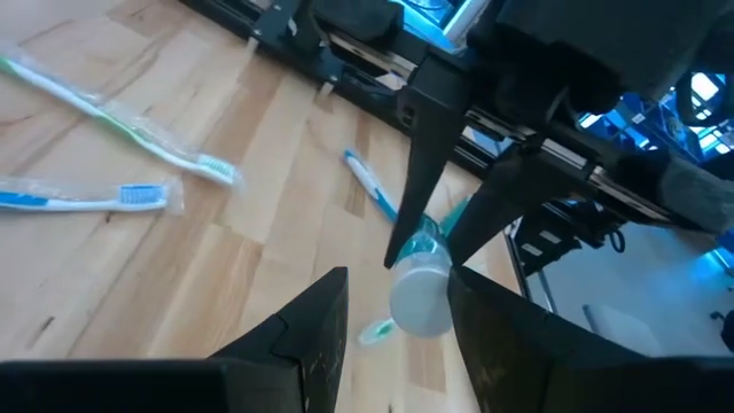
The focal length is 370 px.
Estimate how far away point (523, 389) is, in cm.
6.7
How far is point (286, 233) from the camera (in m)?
0.314
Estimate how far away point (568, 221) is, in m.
0.664
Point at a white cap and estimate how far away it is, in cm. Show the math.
Pixel: (419, 299)
Opposite edges: (416, 267), (423, 336)
Size in the image = √((423 − 416)² + (336 − 267)²) = 69 px
Real size ≈ 2.2 cm
Distance = focal length × real size ÷ size in the image = 370 × 2.2 ÷ 69 = 11.8 cm
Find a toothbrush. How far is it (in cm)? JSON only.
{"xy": [212, 168], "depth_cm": 29.7}
